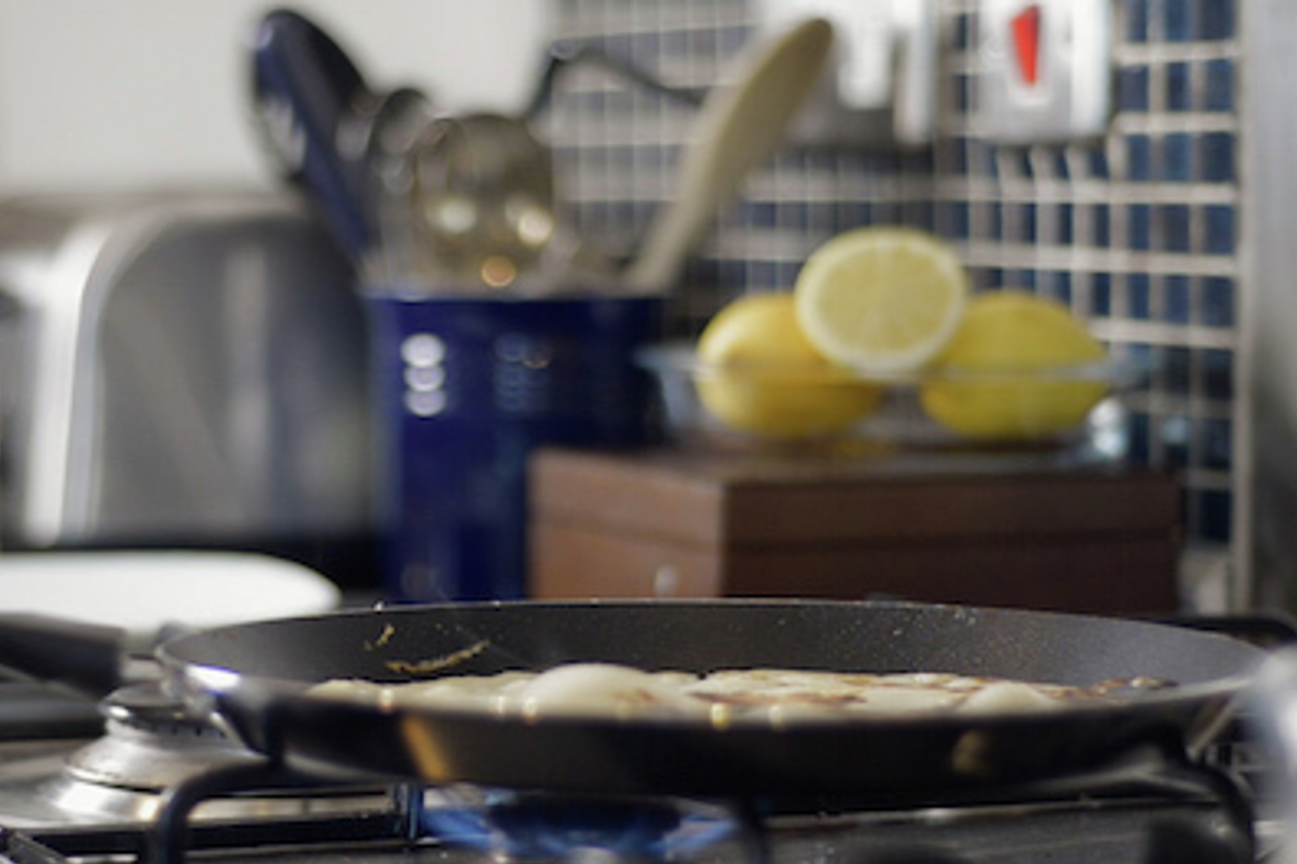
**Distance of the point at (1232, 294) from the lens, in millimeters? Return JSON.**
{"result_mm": 1466}

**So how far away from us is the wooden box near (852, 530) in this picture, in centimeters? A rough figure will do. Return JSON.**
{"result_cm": 141}

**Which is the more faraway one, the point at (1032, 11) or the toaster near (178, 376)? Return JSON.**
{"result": "toaster near (178, 376)"}

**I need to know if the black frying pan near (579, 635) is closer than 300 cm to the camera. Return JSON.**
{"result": true}

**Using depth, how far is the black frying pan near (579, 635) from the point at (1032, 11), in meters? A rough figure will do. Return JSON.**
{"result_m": 0.46}

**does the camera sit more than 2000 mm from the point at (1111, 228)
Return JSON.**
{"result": false}

